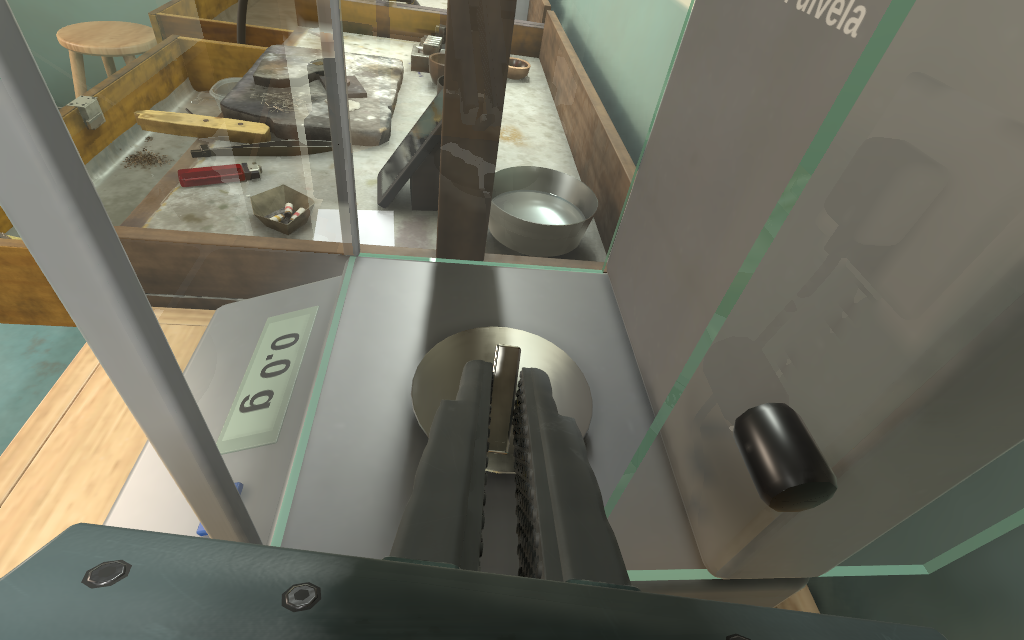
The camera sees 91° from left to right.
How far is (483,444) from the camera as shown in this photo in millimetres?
134

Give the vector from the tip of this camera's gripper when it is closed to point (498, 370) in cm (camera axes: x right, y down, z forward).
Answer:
(-0.2, -0.8, 0.3)

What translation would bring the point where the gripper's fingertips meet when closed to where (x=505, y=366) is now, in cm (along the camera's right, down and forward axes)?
(0.1, -1.0, 0.4)

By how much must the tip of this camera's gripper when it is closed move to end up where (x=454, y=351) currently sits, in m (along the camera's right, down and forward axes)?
(-0.026, -0.013, 0.050)

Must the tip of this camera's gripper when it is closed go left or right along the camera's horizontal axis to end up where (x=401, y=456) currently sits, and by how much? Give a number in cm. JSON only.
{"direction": "left", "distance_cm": 4.6}

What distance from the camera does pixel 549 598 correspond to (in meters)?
0.070

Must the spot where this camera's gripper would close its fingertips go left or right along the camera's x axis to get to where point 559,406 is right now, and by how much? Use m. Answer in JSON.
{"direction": "right", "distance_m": 0.026}

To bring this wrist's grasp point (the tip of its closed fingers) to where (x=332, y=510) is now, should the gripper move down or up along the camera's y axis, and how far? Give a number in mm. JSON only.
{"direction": "down", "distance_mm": 48}

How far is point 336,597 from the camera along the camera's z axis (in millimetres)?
65

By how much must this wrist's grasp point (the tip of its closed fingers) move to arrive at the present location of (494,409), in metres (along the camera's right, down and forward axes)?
(-0.004, 0.007, -0.001)

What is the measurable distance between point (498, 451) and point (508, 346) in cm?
4.3

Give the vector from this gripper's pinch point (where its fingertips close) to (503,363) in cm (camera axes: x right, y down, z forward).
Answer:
(0.0, -1.1, 0.4)

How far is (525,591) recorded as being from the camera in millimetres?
71

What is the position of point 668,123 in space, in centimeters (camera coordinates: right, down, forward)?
(8.1, -10.2, 25.9)

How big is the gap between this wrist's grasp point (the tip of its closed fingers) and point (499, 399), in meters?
0.004

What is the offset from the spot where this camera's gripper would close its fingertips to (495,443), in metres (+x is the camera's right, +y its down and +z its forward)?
(-0.003, 0.020, -0.004)

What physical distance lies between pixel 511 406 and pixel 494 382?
0.012 meters

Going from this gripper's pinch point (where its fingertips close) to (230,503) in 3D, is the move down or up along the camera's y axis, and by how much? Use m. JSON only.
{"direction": "down", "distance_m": 0.020}

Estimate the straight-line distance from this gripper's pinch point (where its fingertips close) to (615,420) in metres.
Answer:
0.081
